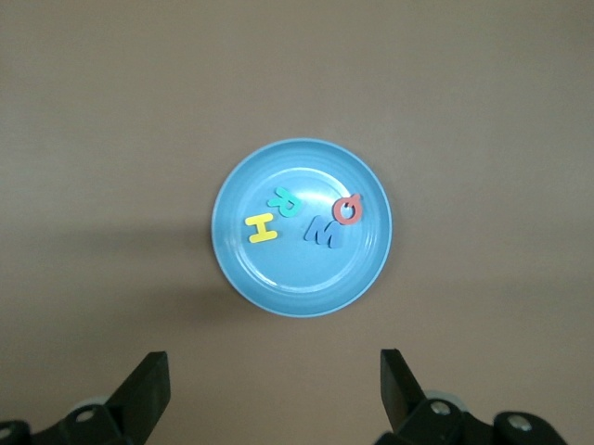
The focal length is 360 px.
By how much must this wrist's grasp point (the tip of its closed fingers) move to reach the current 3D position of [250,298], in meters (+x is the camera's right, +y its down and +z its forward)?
(-0.043, 0.023, 0.234)

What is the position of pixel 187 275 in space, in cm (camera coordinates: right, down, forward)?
(-13.0, 6.0, 41.7)

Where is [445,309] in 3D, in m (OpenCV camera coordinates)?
(0.178, 0.104, 0.434)

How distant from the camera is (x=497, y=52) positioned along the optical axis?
42.0cm

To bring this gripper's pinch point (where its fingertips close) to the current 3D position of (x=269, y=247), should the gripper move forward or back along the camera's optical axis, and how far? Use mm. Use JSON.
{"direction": "forward", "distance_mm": 251}

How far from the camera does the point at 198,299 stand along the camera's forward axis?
0.419 m

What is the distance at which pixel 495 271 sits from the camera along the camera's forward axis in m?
0.434

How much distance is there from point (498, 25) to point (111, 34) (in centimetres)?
44.6

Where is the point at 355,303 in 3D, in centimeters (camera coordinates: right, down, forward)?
(6.8, 9.5, 42.8)

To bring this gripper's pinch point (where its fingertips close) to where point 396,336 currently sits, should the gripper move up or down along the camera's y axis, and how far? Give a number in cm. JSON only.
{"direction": "down", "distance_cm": 7.7}

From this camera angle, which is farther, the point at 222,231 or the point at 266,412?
the point at 266,412

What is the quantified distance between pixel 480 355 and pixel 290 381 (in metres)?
0.236

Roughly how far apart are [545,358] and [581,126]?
288 millimetres

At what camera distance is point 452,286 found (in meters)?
0.433

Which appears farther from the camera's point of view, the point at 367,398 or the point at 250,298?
the point at 367,398

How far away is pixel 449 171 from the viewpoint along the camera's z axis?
426 mm

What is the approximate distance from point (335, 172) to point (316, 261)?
10.5 centimetres

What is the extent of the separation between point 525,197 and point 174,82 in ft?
1.431

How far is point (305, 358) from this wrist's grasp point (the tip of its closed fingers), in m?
0.284

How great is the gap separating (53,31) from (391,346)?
1.739 feet

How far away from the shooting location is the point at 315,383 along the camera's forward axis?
431 mm

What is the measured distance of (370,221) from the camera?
1.354ft

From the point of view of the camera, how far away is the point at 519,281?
0.436 metres

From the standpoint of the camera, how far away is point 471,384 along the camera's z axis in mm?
440
